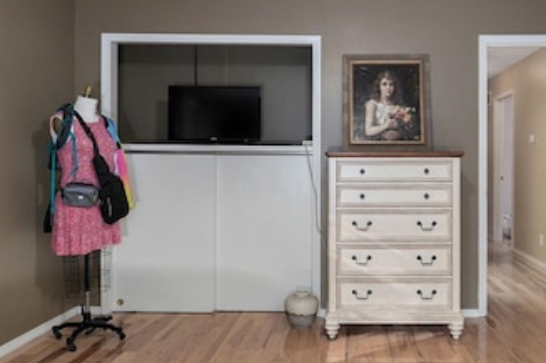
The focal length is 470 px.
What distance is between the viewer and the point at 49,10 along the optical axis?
3489 mm

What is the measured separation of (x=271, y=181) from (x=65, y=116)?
4.74 ft

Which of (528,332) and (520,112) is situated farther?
(520,112)

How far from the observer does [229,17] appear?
141 inches

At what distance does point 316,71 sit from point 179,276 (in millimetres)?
1889

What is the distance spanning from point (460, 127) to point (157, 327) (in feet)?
8.61

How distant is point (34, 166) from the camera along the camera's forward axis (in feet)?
11.0

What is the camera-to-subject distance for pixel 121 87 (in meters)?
4.51

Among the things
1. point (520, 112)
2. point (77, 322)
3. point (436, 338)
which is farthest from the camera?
point (520, 112)

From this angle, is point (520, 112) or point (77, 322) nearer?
point (77, 322)

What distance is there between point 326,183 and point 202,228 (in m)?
1.02

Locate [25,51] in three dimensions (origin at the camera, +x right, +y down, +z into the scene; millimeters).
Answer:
(-1538, -837, 3262)

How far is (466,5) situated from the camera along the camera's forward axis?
332 cm

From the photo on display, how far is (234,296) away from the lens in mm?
3762

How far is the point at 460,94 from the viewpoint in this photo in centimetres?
336

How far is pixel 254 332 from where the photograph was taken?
333 cm

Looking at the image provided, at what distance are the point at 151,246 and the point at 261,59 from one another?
1888mm

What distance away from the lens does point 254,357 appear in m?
2.91

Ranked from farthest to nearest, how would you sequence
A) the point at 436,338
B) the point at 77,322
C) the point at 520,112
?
the point at 520,112, the point at 77,322, the point at 436,338

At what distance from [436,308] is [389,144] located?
1216 millimetres

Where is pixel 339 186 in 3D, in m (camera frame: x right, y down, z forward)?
(0.45, 0.03, 3.06)

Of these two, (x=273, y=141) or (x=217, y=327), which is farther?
(x=273, y=141)

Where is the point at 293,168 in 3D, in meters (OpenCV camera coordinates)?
(0.18, -0.11, 3.68)
